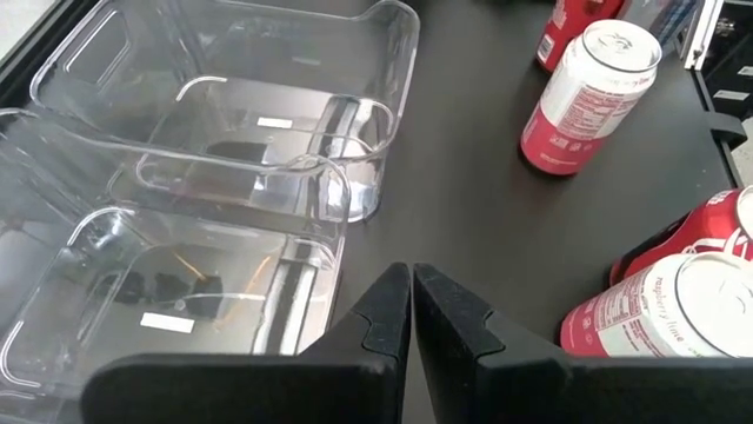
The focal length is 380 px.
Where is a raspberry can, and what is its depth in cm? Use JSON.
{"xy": [605, 74], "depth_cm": 26.5}
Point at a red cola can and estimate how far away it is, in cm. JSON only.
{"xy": [712, 230], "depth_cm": 21.1}
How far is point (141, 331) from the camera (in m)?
0.28
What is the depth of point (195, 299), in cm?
29.3
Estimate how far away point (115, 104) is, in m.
0.32
